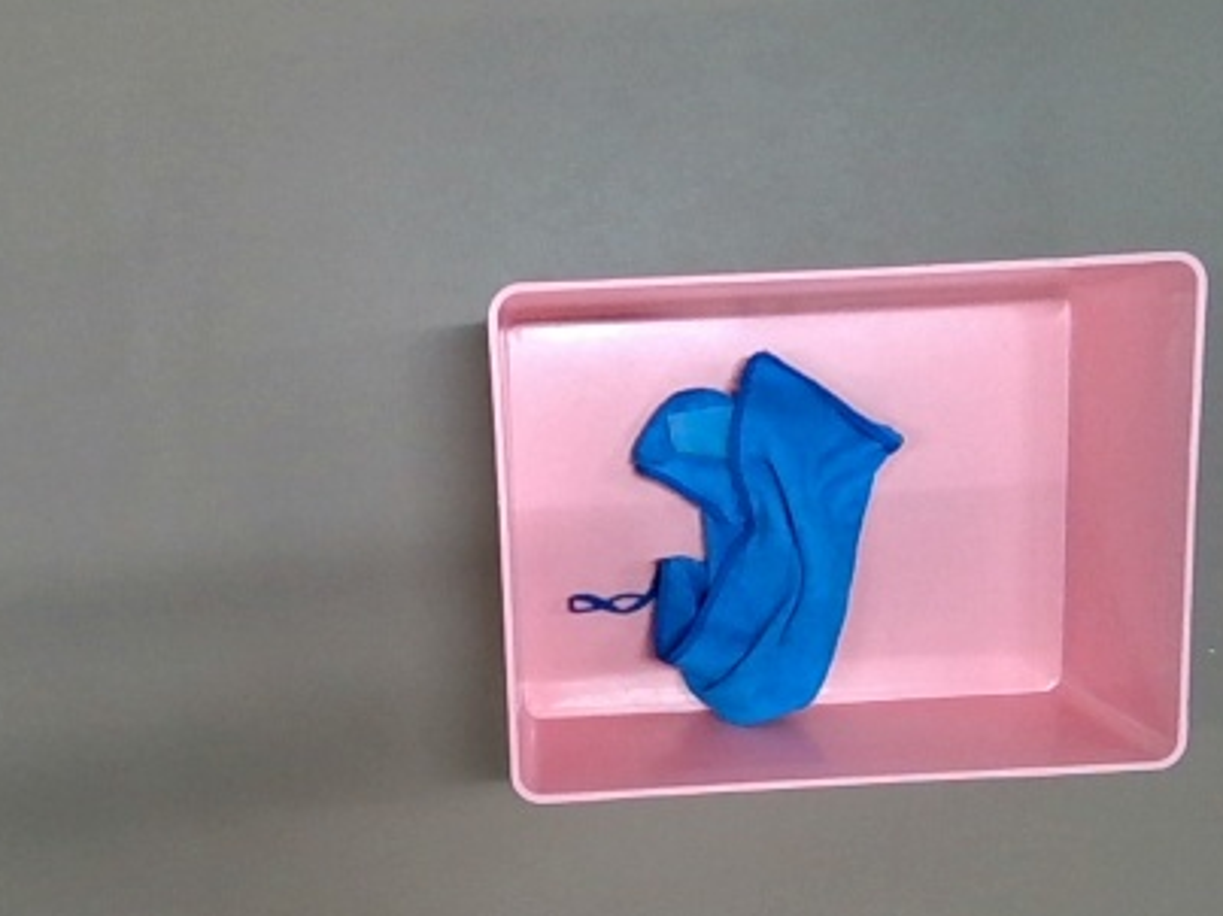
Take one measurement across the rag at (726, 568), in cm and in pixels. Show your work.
True span: about 17.2 cm
Opposite edges: (683, 681), (803, 373)
Apparent span = sqrt((803 - 683)^2 + (681 - 373)^2) = 331 px
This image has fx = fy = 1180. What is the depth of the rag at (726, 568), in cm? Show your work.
Depth = focal length * true span / apparent span = 1180 * 17.2 / 331 = 61.3 cm
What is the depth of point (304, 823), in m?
0.657
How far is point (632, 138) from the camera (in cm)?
59.9
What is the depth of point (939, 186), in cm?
60.2
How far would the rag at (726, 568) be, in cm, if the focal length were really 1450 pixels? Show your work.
Depth = focal length * true span / apparent span = 1450 * 17.2 / 331 = 75.3 cm
